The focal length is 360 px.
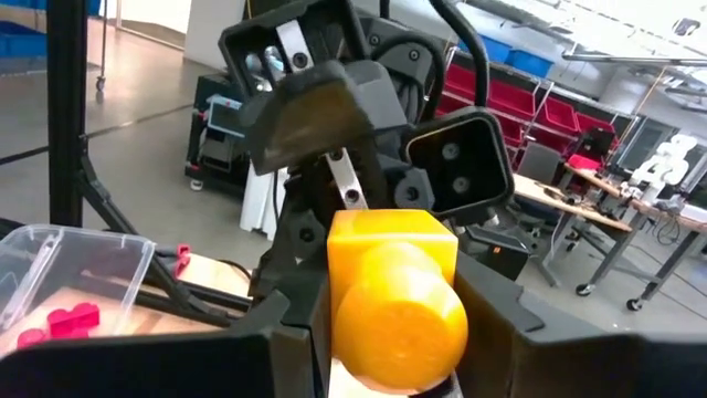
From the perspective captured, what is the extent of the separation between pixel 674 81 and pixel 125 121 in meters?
6.518

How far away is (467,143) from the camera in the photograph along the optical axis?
171 millimetres

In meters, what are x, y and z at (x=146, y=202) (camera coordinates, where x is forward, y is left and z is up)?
(2.480, 1.461, -0.015)

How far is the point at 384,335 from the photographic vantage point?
7.5cm

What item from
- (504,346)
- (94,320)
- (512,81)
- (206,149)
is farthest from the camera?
(512,81)

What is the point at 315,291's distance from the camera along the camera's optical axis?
7.6 centimetres

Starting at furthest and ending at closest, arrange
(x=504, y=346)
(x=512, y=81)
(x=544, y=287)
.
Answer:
(x=512, y=81) > (x=544, y=287) > (x=504, y=346)

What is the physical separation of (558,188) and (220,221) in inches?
134.11

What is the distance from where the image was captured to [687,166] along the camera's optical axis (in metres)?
2.971

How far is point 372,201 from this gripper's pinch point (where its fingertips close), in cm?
4.9

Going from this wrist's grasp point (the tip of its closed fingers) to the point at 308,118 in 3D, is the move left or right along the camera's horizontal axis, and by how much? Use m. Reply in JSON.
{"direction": "left", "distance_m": 0.025}

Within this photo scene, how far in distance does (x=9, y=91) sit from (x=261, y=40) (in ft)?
14.871

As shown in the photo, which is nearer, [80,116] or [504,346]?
[504,346]

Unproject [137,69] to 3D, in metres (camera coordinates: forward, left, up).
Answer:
(5.105, 3.145, 1.899)

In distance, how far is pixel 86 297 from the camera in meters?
0.633

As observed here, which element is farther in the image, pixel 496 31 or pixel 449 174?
pixel 496 31

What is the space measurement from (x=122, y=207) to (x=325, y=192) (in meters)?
2.676

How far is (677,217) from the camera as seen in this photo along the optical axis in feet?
9.893

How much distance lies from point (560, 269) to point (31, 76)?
5.882 metres

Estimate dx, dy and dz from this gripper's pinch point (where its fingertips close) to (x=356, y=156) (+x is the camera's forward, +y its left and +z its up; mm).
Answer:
(36, 10, 36)

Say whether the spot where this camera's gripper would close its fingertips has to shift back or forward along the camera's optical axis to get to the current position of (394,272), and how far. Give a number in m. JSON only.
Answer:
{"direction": "back", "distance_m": 0.030}

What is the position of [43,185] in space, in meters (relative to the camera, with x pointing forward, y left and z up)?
(2.284, 2.018, 0.100)

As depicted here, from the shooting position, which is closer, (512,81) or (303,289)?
(303,289)

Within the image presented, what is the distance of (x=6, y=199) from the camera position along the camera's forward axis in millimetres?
2051

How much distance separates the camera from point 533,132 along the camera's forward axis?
4.560 meters

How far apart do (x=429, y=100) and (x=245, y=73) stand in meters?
0.105

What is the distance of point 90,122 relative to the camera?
3281mm
